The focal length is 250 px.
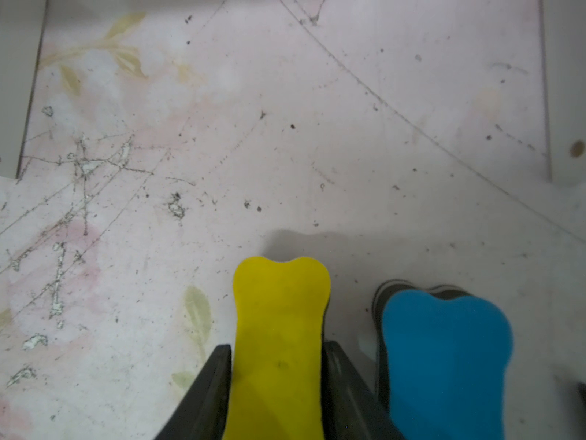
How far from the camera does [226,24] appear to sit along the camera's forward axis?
0.130 metres

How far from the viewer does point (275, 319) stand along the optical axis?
0.088m

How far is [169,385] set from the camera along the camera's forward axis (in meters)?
0.115

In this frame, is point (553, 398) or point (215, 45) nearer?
point (553, 398)

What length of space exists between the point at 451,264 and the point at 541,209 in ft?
0.128

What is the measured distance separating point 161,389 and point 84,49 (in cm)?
19.1

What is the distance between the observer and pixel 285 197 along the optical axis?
0.386 ft

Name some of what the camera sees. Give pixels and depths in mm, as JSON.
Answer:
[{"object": "mat", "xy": [191, 152], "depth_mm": 126}, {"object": "blue eraser", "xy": [443, 351], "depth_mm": 86}]

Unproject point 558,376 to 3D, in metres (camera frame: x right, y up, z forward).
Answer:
(0.096, -0.053, 0.099)

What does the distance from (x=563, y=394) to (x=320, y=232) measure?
10.1 cm

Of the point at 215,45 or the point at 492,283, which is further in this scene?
the point at 215,45

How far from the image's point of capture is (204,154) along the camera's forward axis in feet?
0.411

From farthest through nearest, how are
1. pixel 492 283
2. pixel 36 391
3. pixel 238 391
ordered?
pixel 36 391, pixel 492 283, pixel 238 391

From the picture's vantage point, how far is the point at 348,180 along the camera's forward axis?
0.376ft

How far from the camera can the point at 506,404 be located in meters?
0.100

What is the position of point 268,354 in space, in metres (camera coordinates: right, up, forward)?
(-0.009, -0.043, 0.084)

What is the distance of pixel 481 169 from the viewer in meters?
0.108

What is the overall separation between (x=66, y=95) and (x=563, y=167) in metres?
0.254
